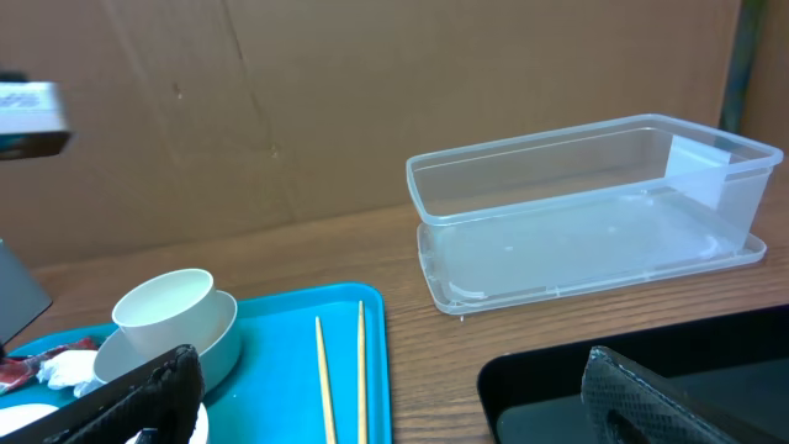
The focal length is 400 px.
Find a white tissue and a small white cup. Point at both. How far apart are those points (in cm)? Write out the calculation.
White tissue: pixel (67, 370), depth ≈ 35.4 cm
Small white cup: pixel (170, 327), depth ≈ 30.6 cm
Difference in the image plane ≈ 13.0 cm
Depth difference = 35.4 − 30.6 = 4.8 cm
Distance = √(difference in the image plane² + depth difference²) = √(13.0² + 4.8²) = 13.9 cm
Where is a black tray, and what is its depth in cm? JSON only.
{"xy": [721, 355], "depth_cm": 27.5}
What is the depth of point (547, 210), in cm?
33.2
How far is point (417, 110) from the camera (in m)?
0.574
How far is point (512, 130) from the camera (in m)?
0.593
